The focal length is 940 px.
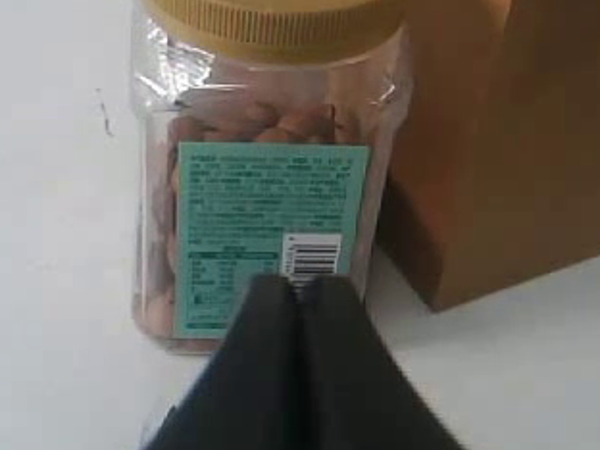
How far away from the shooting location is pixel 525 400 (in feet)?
1.197

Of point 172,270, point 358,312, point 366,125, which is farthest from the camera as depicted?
point 172,270

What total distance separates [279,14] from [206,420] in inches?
7.25

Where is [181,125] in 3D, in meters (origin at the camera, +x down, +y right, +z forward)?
(-0.030, -0.036, 0.285)

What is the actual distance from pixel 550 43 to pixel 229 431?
10.18 inches

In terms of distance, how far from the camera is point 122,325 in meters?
0.372

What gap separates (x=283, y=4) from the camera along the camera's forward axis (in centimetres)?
25.7

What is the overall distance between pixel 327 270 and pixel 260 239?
0.093 ft

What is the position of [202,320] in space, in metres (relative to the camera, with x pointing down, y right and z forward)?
(0.033, -0.034, 0.343)

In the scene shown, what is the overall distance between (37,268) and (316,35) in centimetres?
18.5

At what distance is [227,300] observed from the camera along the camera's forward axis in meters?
0.336

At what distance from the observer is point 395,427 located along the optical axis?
0.085 metres

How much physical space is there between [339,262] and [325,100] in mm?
68

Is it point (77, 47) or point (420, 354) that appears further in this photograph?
point (77, 47)

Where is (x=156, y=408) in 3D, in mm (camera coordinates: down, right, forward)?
(64, -51, 346)

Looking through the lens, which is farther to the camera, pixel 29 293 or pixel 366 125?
pixel 29 293

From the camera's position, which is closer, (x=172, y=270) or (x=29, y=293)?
(x=172, y=270)

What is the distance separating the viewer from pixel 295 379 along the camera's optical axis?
0.095 meters

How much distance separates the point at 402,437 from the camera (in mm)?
83

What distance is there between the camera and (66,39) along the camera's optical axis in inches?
20.58

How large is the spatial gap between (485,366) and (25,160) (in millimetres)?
225

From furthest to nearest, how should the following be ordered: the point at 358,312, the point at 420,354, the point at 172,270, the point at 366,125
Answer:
1. the point at 420,354
2. the point at 172,270
3. the point at 366,125
4. the point at 358,312

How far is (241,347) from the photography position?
0.098 m
